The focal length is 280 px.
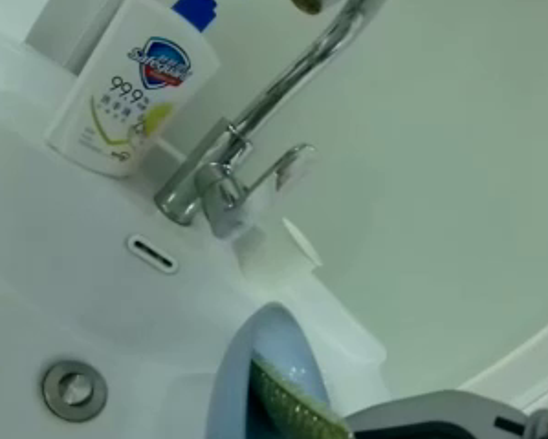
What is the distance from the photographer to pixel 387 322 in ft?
2.300

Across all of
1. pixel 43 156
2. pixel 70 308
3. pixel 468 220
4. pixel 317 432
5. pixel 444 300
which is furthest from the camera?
pixel 444 300

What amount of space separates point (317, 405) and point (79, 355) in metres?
0.243

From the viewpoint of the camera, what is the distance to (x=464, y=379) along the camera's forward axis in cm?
95.8

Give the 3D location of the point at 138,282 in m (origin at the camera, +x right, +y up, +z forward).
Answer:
(-0.129, -0.055, 0.239)

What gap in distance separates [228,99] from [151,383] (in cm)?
41.6

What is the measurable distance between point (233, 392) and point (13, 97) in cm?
31.3

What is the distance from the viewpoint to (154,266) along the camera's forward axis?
24.3 centimetres

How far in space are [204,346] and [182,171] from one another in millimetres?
192

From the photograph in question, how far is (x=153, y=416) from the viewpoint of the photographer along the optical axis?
8.37 inches

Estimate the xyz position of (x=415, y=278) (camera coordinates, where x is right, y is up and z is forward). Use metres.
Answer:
(0.349, -0.127, 0.655)

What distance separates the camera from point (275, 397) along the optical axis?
0.102 meters

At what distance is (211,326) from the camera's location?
0.911 ft

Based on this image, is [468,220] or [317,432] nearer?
[317,432]

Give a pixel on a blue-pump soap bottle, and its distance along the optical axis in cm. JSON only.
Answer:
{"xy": [134, 75], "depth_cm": 19.3}

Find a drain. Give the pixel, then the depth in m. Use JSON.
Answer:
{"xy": [76, 390], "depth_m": 0.178}

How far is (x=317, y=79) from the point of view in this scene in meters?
0.457

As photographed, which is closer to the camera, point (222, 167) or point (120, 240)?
point (120, 240)

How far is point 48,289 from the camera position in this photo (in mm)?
207
